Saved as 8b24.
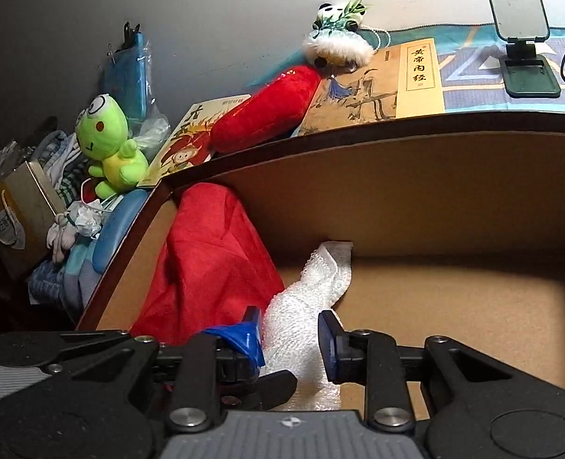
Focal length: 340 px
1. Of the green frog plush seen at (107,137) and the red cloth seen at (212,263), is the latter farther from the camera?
no
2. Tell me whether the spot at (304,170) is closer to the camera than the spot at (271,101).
yes
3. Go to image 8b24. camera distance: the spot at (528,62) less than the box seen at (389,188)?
no
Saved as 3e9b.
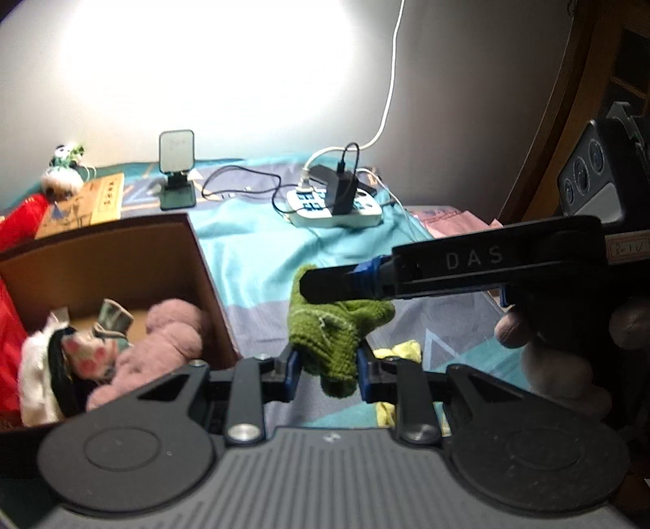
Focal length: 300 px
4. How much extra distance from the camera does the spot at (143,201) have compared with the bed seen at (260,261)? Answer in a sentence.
The depth gap between the bed seen at (260,261) and the farther spot at (143,201) is 0.069 m.
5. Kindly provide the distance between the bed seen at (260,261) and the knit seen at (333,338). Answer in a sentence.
The Euclidean distance from the bed seen at (260,261) to the knit seen at (333,338) measures 0.310 m.
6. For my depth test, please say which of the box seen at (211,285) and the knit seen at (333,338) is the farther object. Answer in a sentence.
Between the box seen at (211,285) and the knit seen at (333,338), the object deeper in the scene is the box.
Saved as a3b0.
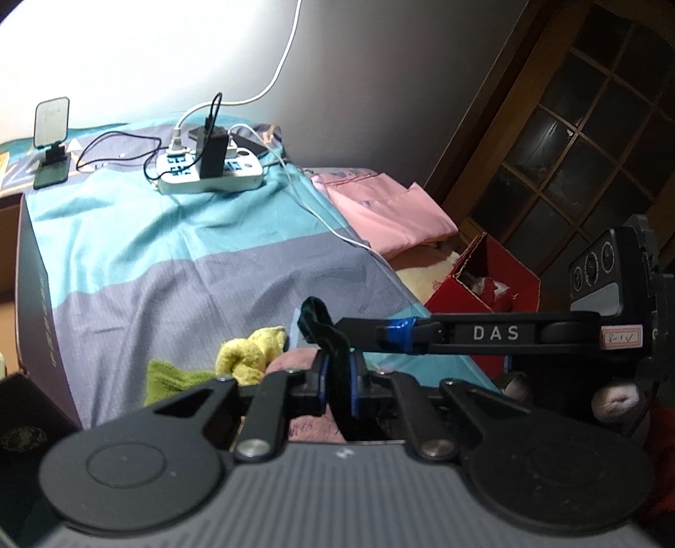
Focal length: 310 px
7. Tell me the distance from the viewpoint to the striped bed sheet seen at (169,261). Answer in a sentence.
The depth of the striped bed sheet seen at (169,261) is 0.315 m.
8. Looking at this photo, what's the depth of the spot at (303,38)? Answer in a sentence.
The spot at (303,38) has a depth from the camera of 0.578 m.
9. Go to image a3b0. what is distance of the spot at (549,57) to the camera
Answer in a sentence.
From the lens, the spot at (549,57) is about 0.923 m away.
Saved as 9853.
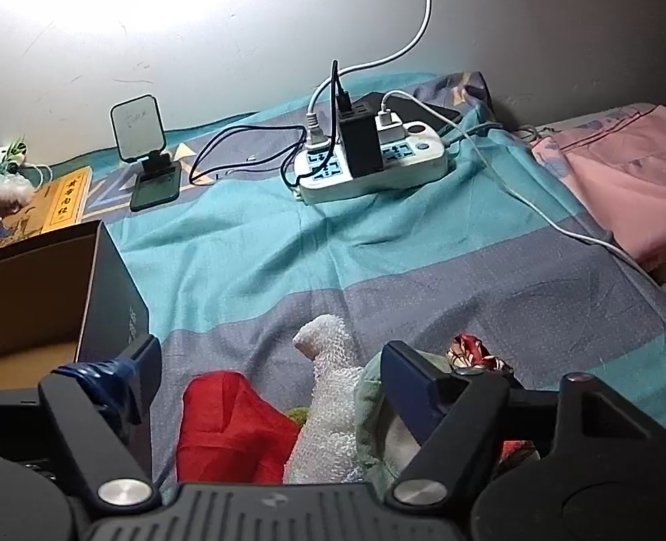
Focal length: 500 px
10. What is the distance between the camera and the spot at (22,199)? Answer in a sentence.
Looking through the camera, the spot at (22,199) is about 0.692 m away.
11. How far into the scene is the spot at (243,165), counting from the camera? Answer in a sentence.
Seen from the camera, the spot at (243,165) lies at a depth of 0.664 m.
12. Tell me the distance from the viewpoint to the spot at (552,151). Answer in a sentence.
Measured from the camera, the spot at (552,151) is 0.638 m away.
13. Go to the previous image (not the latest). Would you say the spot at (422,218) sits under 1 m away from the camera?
yes
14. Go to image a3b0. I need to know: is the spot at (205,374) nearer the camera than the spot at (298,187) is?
yes
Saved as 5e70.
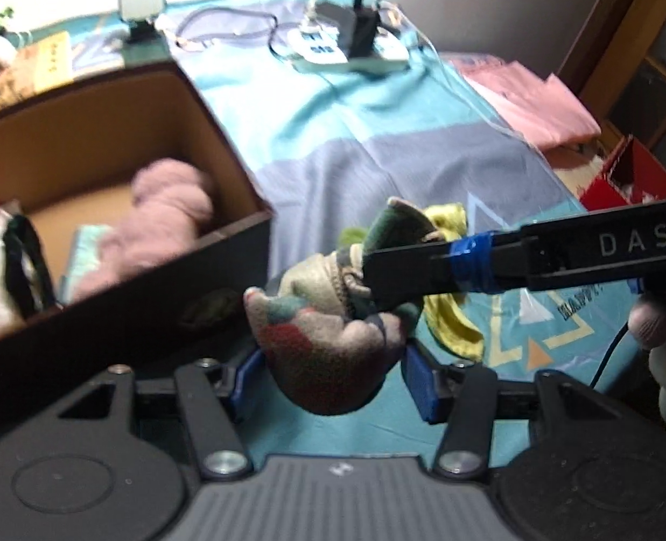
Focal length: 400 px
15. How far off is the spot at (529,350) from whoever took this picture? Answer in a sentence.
From where the picture was taken, the spot at (529,350) is about 0.330 m away.
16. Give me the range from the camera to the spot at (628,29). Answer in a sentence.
By my estimate, the spot at (628,29) is 0.988 m from the camera.
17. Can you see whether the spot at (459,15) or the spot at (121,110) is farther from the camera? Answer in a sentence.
In this photo, of the spot at (459,15) and the spot at (121,110), the more distant one is the spot at (459,15).
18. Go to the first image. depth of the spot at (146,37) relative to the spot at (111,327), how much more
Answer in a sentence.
The difference in camera distance, the spot at (146,37) minus the spot at (111,327), is 0.398 m.
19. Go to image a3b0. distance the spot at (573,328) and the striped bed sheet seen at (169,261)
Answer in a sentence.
The striped bed sheet seen at (169,261) lies at a distance from the spot at (573,328) of about 0.366 m.
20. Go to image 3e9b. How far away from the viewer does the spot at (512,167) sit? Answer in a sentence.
In camera coordinates, the spot at (512,167) has a depth of 1.192 m.
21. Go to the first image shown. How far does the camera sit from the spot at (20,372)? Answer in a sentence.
From the lens, the spot at (20,372) is about 0.110 m away.
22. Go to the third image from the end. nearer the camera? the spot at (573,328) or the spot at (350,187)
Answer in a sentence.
Weighing the spot at (573,328) against the spot at (350,187) for camera distance, the nearer is the spot at (573,328).
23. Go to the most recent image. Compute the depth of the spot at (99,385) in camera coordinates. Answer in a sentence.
The spot at (99,385) has a depth from the camera of 0.083 m.
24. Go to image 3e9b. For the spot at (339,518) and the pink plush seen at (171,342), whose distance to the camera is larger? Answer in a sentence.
Given the spot at (339,518) and the pink plush seen at (171,342), the farther one from the lens is the pink plush seen at (171,342).
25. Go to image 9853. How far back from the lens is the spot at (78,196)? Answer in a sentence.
The scene depth at the spot at (78,196) is 0.683 m.
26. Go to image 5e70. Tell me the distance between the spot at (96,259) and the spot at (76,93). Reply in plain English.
Straight-line distance, the spot at (96,259) to the spot at (76,93): 0.146 m.
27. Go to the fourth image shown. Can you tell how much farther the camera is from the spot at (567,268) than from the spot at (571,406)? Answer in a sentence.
The depth gap between the spot at (571,406) and the farther spot at (567,268) is 0.324 m.
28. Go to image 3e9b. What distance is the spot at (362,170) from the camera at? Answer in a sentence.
The camera sees the spot at (362,170) at a depth of 0.745 m.
